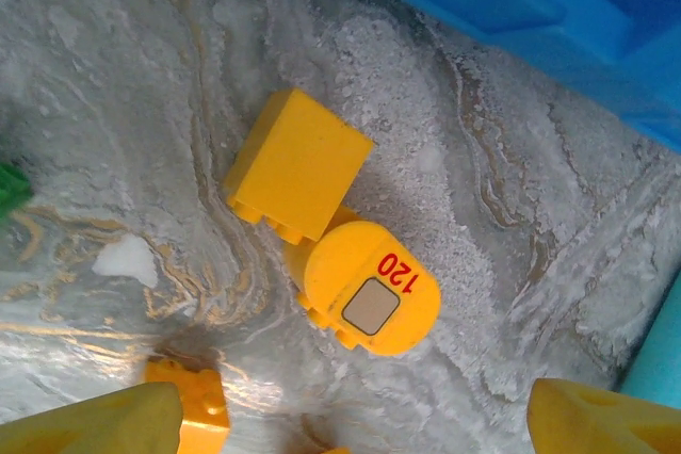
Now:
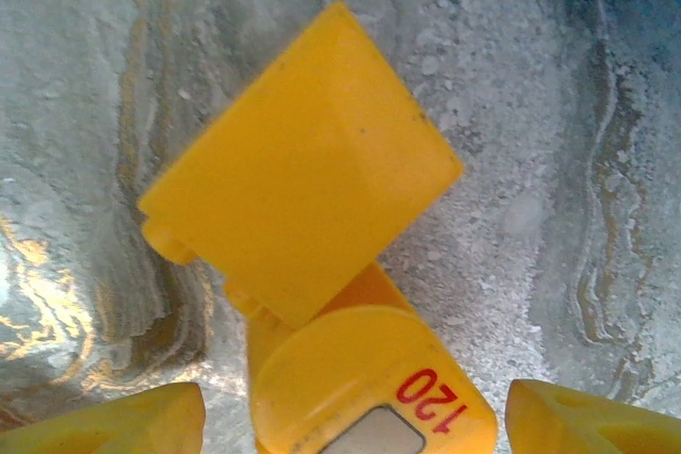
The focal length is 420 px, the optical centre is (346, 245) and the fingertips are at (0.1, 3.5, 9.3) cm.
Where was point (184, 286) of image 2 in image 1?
[247, 250]
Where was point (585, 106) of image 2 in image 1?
[444, 85]
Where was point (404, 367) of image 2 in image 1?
[378, 254]
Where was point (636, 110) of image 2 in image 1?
[476, 79]
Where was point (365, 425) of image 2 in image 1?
[364, 291]
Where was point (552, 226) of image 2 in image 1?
[450, 160]
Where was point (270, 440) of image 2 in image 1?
[316, 304]
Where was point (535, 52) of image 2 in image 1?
[403, 66]
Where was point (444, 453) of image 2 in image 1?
[412, 306]
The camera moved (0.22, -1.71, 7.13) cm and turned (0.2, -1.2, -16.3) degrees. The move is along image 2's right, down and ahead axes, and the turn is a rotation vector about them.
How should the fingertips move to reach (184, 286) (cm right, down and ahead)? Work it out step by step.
Match in image 1: (247, 250)
Lens distortion: small
Without the rotation = (247, 250) rotated by (-0.2, 1.2, 16.3) degrees = (258, 225)
Parallax in x = 258 - 184 = 74 px
Pixels from centre = 258 - 346 = -88 px
Depth = (focal length × move right - pixels from centre × move ahead) / parallax = (420 × 0.22 - (-88) × 7.13) / 74 = (92.4 - (-627.44)) / 74 = 719.84 / 74 = 9.7 cm
Right of the camera = (x - centre x) × depth / focal length = (184 - 346) × 9.7 / 420 = -3.7 cm
Down from the camera = (y - centre y) × depth / focal length = (286 - 245) × 9.7 / 420 = 0.9 cm
Offset = (right, down, depth) - fingertips = (-3.7, 0.9, 9.7) - (0.1, 3.5, 9.3) = (-3.8, -2.6, 0.4) cm
Between the fingers? no
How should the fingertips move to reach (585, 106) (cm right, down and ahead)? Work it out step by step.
Match in image 1: (444, 85)
Lens distortion: small
Without the rotation = (444, 85) rotated by (-0.2, 1.2, 16.3) degrees = (494, 121)
Parallax in x = 494 - 585 = -91 px
Pixels from centre = 494 - 346 = 148 px
Depth = (focal length × move right - pixels from centre × move ahead) / parallax = (420 × 0.22 - 148 × 7.13) / (-91) = (92.4 - 1055.24) / (-91) = -962.84 / (-91) = 10.6 cm
Right of the camera = (x - centre x) × depth / focal length = (585 - 346) × 10.6 / 420 = 6.0 cm
Down from the camera = (y - centre y) × depth / focal length = (106 - 245) × 10.6 / 420 = -3.5 cm
Offset = (right, down, depth) - fingertips = (6.0, -3.5, 10.6) - (0.1, 3.5, 9.3) = (5.9, -7.0, 1.3) cm
Between the fingers? no
